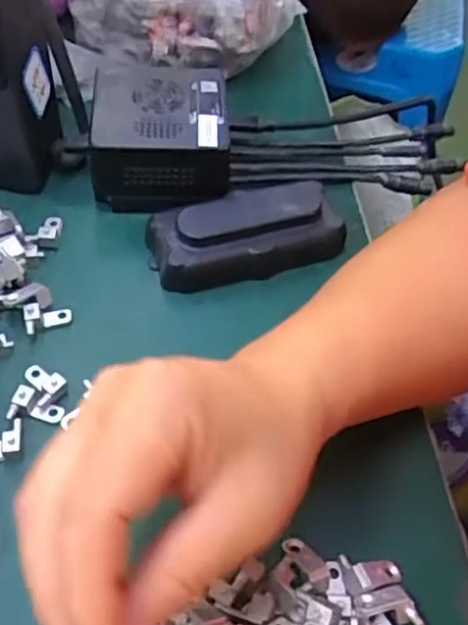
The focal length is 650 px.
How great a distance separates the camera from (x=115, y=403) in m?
0.190

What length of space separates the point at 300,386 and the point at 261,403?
2.5cm

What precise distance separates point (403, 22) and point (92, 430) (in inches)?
34.78

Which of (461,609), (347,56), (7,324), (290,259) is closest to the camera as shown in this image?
(461,609)

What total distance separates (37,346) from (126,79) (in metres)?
0.164

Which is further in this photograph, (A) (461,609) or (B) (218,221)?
(B) (218,221)

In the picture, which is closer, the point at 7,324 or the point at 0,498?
the point at 0,498

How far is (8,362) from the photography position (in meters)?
0.321

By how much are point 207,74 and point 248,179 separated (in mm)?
65

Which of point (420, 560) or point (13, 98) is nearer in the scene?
point (420, 560)

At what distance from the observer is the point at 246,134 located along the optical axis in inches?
16.01

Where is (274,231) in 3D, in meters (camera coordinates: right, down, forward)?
(0.022, -0.044, 0.356)

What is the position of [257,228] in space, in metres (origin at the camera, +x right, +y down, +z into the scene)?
(0.013, -0.045, 0.353)

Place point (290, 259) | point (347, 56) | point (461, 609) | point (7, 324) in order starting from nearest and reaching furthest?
point (461, 609) < point (7, 324) < point (290, 259) < point (347, 56)

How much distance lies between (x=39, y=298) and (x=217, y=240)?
0.321ft

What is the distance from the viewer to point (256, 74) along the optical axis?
1.536 ft

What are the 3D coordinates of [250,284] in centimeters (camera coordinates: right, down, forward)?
(0.9, -1.6, 36.7)

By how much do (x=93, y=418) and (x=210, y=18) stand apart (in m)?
0.305

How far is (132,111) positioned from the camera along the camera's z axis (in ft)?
1.196

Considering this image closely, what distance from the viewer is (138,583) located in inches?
7.13

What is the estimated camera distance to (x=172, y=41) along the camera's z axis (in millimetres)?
418

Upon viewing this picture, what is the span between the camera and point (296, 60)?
0.479m

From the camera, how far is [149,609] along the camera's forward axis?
0.591 feet
